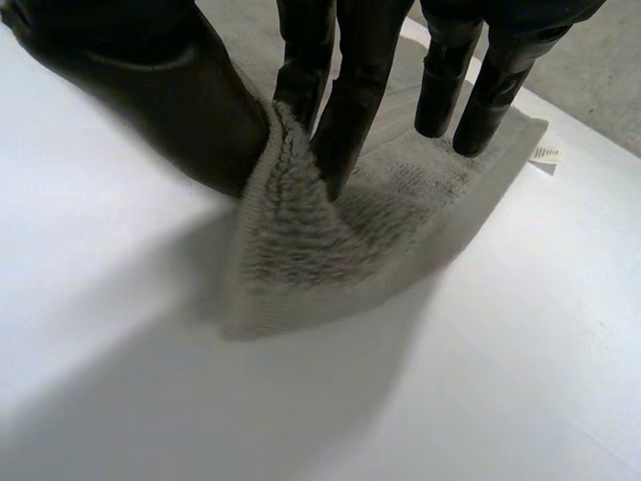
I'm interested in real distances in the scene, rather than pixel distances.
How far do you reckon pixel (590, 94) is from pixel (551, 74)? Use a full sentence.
The straight-line distance between pixel (590, 94) and pixel (551, 74) is 5.8 centimeters.
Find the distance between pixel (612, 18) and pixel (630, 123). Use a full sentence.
From pixel (612, 18) to pixel (630, 123) it is 13.6 centimeters.
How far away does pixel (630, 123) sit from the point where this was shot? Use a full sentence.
The camera sees pixel (630, 123) at a depth of 52.3 centimeters.
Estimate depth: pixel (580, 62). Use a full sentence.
The depth of pixel (580, 62) is 52.7 centimeters.
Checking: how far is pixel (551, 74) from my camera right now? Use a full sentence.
In this image, the depth of pixel (551, 74) is roughly 55.0 centimeters.
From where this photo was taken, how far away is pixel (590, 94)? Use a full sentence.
In this image, the depth of pixel (590, 94) is roughly 53.4 centimeters.
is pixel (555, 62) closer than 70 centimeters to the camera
Yes.
